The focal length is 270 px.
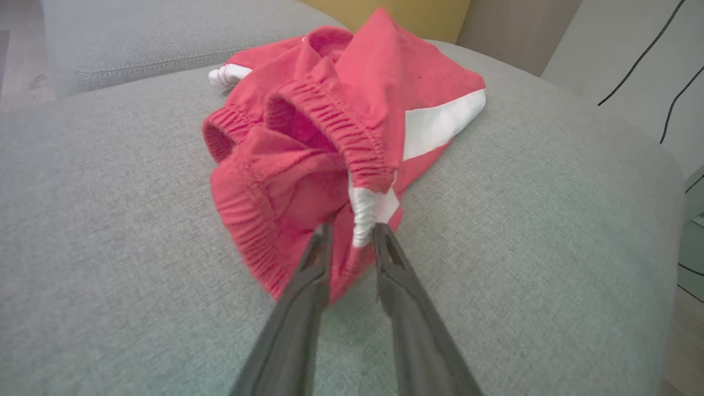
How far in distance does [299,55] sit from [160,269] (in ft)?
0.51

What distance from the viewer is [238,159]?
9.5 cm

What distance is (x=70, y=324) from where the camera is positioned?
3.95 inches

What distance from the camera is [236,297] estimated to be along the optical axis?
118 mm

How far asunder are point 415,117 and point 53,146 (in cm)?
24.9

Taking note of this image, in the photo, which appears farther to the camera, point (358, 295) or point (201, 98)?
point (201, 98)

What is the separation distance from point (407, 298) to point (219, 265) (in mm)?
95

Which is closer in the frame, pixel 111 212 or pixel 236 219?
pixel 236 219

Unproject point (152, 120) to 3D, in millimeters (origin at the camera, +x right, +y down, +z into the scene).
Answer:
(-149, -67, 196)

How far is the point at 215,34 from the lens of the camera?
0.44m

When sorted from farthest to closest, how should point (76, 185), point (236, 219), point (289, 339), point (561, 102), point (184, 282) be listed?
point (561, 102) → point (76, 185) → point (184, 282) → point (236, 219) → point (289, 339)

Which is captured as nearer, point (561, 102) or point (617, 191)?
point (617, 191)

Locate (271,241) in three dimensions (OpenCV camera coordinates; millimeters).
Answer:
(-30, 12, 101)

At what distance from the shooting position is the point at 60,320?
3.95 inches

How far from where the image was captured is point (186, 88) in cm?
24.1

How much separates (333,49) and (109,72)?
14.21 inches

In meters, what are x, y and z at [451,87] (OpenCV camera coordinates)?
(0.095, -0.117, 0.254)

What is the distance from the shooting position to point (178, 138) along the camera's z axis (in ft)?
0.59

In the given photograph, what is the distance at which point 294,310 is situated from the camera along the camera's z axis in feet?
0.22

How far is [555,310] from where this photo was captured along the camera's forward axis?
147mm

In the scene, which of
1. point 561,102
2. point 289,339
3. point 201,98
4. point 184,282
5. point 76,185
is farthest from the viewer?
point 561,102

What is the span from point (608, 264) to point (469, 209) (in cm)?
10.6

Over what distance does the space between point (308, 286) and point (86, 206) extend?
14.5 cm
